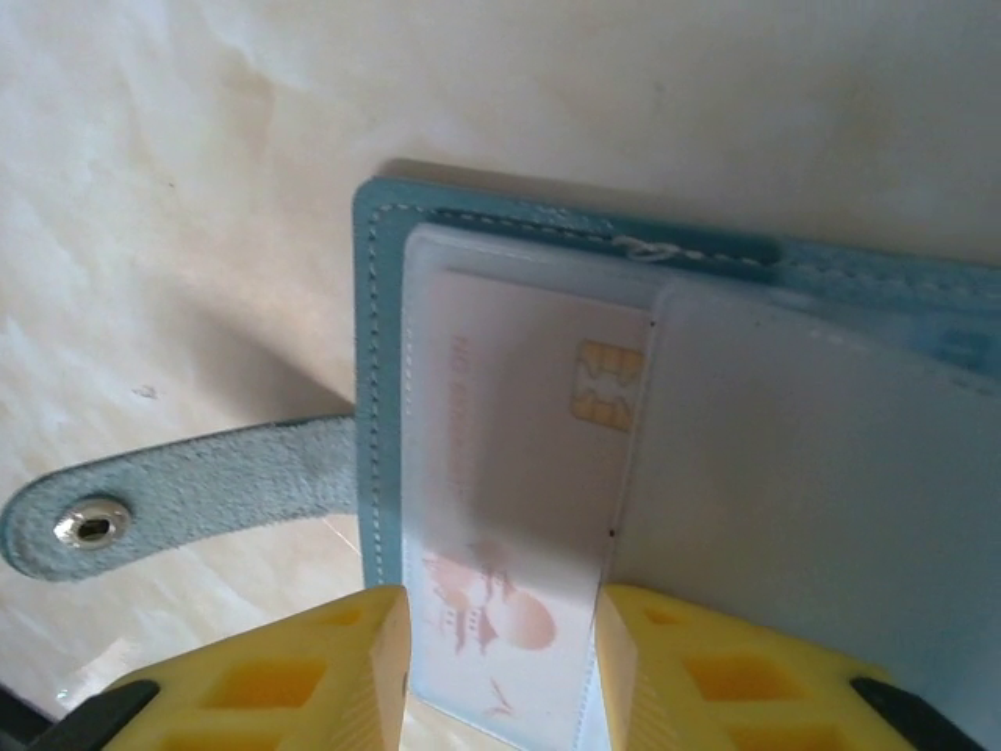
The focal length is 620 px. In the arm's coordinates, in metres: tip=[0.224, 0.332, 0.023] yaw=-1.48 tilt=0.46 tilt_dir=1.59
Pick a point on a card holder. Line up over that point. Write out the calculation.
Card holder: pixel (373, 362)
Spot straight below the gripper: (520, 591)
Gap right in the picture ~ -0.026 m
Gap up in the picture ~ 0.034 m
Picture right, in the arm's axes = (cos(yaw), sin(yaw)) = (cos(-1.48), sin(-1.48)) = (0.091, -0.996)
Picture up, in the arm's axes = (-sin(yaw), cos(yaw)) = (0.996, 0.091)
Move = gap right * picture right + gap up * picture up = -0.026 * (0.091, -0.996) + 0.034 * (0.996, 0.091) = (0.031, 0.029) m
Target = tip + move = (0.224, 0.332) + (0.031, 0.029) = (0.255, 0.361) m
Length of the move = sqrt(0.031**2 + 0.029**2) = 0.042 m
Lined up to begin with (within 0.02 m)? 0.042 >= 0.02, so no
